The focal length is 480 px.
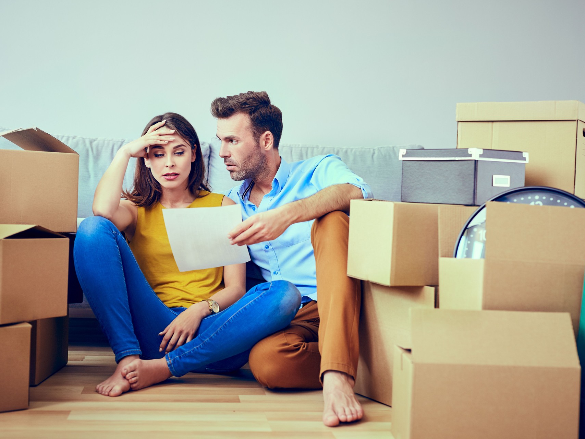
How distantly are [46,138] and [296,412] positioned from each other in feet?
3.01

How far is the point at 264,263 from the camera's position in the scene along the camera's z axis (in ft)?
4.89

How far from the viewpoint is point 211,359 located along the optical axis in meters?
1.21

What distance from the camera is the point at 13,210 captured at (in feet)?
3.81

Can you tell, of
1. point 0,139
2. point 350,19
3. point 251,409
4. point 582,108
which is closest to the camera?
point 251,409

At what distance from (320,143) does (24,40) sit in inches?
52.8

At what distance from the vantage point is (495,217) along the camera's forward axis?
0.87 meters

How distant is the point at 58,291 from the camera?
103 centimetres

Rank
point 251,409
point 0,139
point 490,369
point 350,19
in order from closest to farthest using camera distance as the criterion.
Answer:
point 490,369 → point 251,409 → point 0,139 → point 350,19

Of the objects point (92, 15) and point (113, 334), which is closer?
point (113, 334)

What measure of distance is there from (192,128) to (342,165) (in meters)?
0.48

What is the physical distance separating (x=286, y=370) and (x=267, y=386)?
0.23ft

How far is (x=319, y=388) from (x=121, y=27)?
1724mm

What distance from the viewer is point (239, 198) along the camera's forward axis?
158 centimetres

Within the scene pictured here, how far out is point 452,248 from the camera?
1006 millimetres

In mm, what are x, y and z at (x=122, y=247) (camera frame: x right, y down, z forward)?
(-436, 72, 1231)

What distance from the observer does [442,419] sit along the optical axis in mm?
784

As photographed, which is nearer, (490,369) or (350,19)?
(490,369)

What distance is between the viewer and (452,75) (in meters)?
2.24

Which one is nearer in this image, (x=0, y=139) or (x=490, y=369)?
(x=490, y=369)

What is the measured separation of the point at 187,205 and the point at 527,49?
5.85ft

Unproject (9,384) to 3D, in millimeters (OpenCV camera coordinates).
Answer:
(-570, 331, 961)

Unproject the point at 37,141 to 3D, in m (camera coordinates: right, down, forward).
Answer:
(-0.68, -0.21, 1.28)
